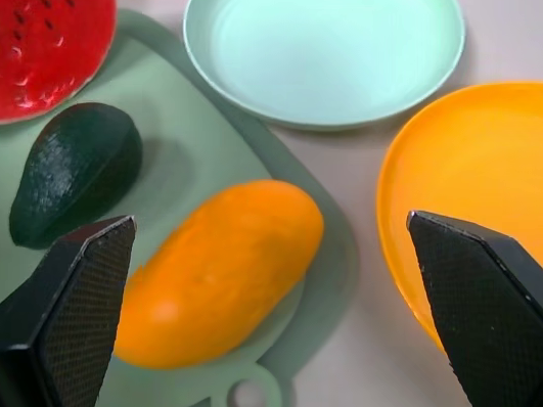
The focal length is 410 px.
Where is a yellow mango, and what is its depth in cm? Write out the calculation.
Pixel: (223, 270)
Edges: (134, 364), (300, 189)
Apparent size = √((300 - 134)² + (364 - 189)²) = 241 px
True size ≈ 10.6 cm
Distance from the camera = focal length × true size / apparent size = 410 × 10.6 / 241 = 18.0 cm
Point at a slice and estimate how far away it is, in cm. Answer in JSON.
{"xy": [2, 51], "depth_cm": 24.0}
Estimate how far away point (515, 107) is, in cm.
25.2
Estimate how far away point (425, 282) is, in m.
0.094
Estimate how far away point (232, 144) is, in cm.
25.6
